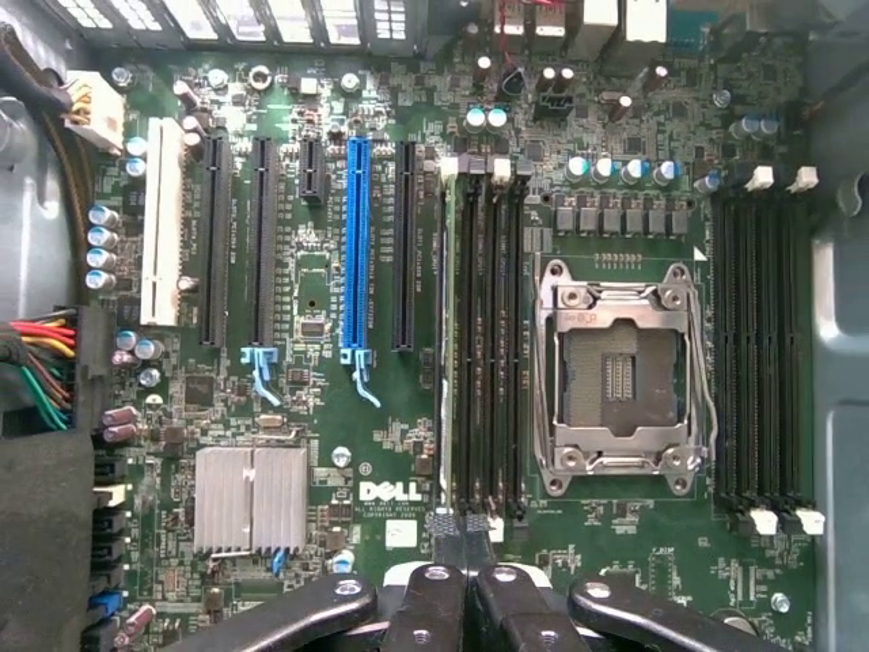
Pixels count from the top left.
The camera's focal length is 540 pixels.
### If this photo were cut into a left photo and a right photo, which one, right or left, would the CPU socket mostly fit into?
right

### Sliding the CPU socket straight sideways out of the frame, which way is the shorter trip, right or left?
right

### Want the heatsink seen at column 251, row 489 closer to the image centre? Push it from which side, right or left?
left

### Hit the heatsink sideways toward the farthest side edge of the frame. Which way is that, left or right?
right

